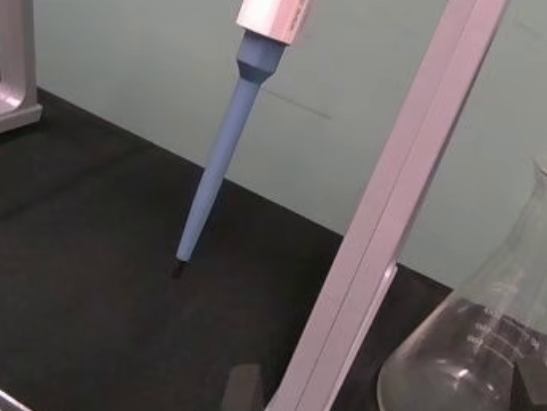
Can you see whether pixel (269, 230) or pixel (196, 145) is farther from the camera? Use a full sentence. -> Checking pixel (269, 230) against pixel (196, 145), the farther from the camera turns out to be pixel (196, 145).
Tell me if pixel (301, 61) is nearer to the camera than 330 mm. Reply YES or NO. -> NO
Estimate how far pixel (339, 56) lies from pixel (42, 198) in the physical scene. Use a full sentence. -> The Euclidean distance from pixel (42, 198) to pixel (339, 56) measures 382 mm.
How far are pixel (247, 96) and pixel (196, 145) from each other? Use a full sentence. -> Going straight from pixel (247, 96) to pixel (196, 145) covers 562 mm.
Please determine how far apart pixel (481, 112) and pixel (301, 61) are. Use a full sentence. -> Measured in 3D, the distance from pixel (481, 112) to pixel (301, 61) is 208 mm.
What is the depth value of pixel (481, 112)? Use a full sentence. -> The camera depth at pixel (481, 112) is 625 mm.
What's the z-distance of pixel (247, 96) from the camera? Use a full sentence. -> From where the picture was taken, pixel (247, 96) is about 252 mm away.
